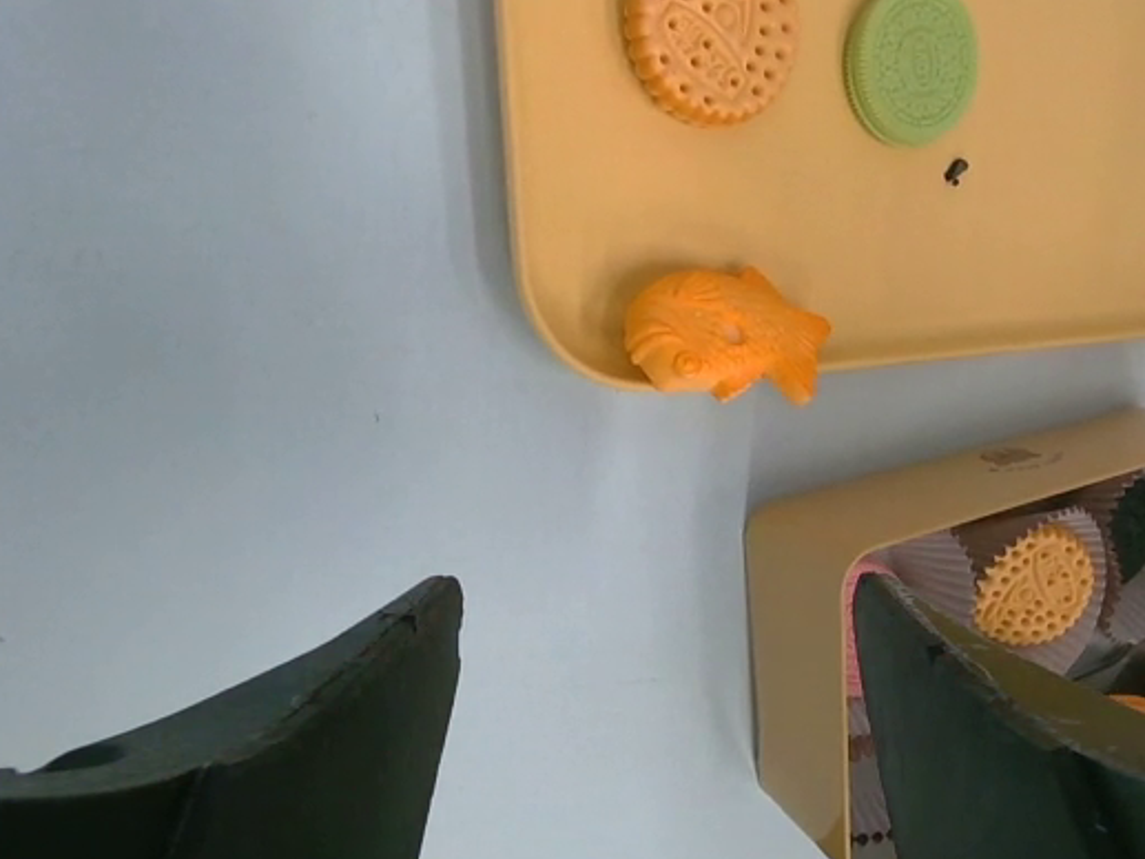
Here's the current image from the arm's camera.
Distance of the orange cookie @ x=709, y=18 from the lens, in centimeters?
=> Maybe 21.4 centimeters.
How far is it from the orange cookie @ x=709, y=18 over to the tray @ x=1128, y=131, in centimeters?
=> Around 17.4 centimeters, point to point.
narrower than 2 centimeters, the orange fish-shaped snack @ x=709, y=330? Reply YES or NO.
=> NO
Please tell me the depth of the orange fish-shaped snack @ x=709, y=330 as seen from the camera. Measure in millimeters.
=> Looks like 221 millimeters.
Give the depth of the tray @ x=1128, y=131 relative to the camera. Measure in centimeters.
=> It's 30.0 centimeters away.
